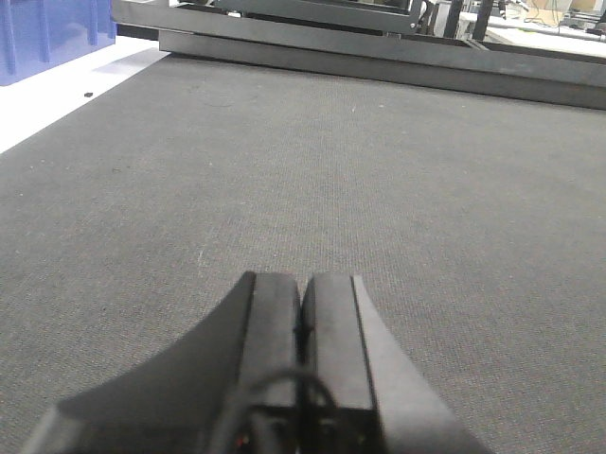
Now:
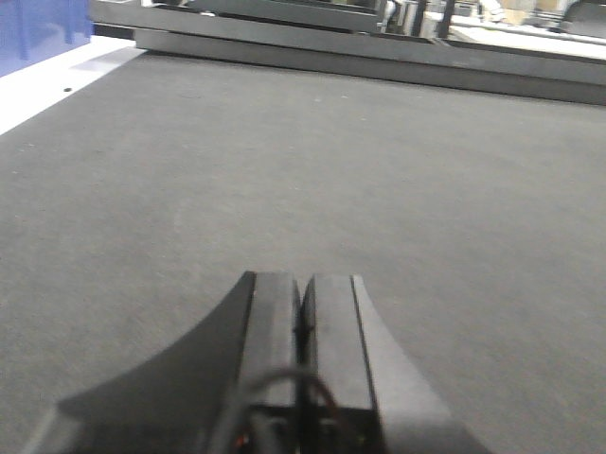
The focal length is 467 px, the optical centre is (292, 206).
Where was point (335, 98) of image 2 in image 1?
[373, 108]
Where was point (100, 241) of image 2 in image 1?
[108, 287]
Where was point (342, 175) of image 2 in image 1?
[387, 201]
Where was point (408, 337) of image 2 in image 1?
[491, 438]
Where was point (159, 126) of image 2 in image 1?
[182, 139]
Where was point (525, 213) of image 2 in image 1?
out of view
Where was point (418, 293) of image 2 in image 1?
[496, 369]
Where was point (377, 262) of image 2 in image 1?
[439, 321]
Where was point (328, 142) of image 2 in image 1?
[368, 160]
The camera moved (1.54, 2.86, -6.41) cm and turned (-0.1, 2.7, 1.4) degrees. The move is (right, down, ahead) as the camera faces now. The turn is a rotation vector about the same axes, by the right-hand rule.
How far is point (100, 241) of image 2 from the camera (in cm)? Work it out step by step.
In image 1: (108, 287)
Lens distortion: small
With the camera's turn undone = (108, 287) rotated by (0.1, -2.7, -1.4) degrees = (84, 293)
Parallax in y = 293 − 241 = 52 px
Pixels from centre = 293 − 206 = 87 px
Depth = (focal length × move down − pixels from centre × move ahead) / parallax = (467 × 2.86 − 87 × (-6.41)) / 52 = (1335.62 − (-557.67)) / 52 = 1893.29 / 52 = 36.4 cm
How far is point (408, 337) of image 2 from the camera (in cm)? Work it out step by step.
In image 1: (491, 438)
Lens distortion: small
With the camera's turn undone = (491, 438) rotated by (0.1, -2.7, -1.4) degrees = (471, 428)
Parallax in y = 428 − 337 = 91 px
Pixels from centre = 428 − 206 = 222 px
Depth = (focal length × move down − pixels from centre × move ahead) / parallax = (467 × 2.86 − 222 × (-6.41)) / 91 = (1335.62 − (-1423.02)) / 91 = 2758.64 / 91 = 30.3 cm
